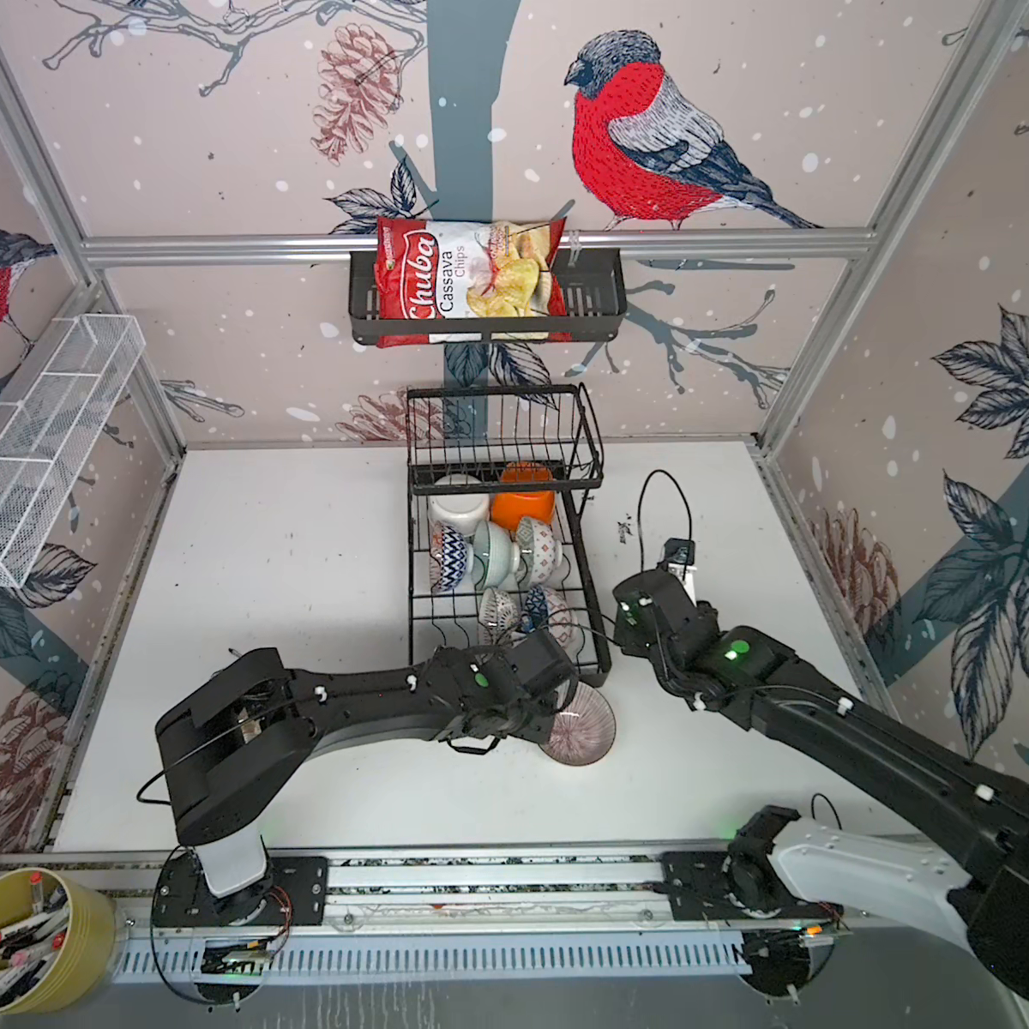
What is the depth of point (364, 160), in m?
0.88
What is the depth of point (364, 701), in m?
0.52
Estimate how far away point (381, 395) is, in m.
1.20
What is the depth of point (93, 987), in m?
0.66
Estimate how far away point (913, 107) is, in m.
0.82
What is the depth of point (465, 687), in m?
0.60
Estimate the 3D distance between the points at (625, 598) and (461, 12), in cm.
72.6
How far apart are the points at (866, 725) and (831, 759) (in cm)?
4.0
